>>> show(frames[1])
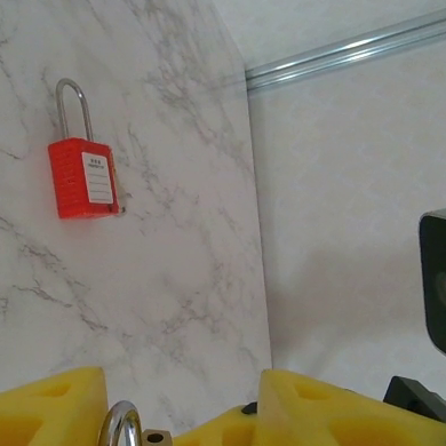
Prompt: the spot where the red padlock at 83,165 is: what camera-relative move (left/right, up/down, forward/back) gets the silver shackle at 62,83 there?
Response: 1.6 centimetres right / 5.3 centimetres down / 1.3 centimetres back.

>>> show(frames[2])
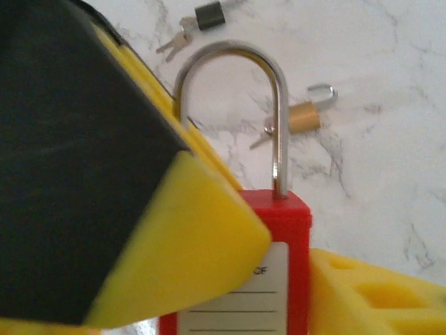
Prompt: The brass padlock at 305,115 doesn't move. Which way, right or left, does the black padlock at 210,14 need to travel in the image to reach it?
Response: Right.

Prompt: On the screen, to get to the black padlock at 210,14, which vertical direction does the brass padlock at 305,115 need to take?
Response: Up.

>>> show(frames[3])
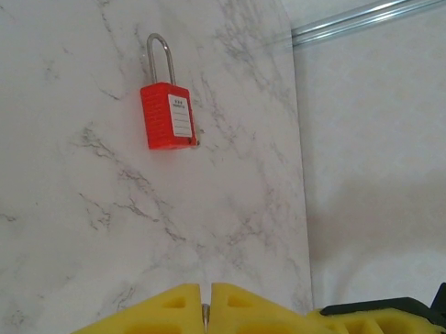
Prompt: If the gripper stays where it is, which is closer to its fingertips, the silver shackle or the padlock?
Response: The padlock.

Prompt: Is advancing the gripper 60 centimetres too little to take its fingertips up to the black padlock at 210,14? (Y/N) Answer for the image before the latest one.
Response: N.

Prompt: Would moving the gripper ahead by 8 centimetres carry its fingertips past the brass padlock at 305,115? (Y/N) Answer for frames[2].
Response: N.

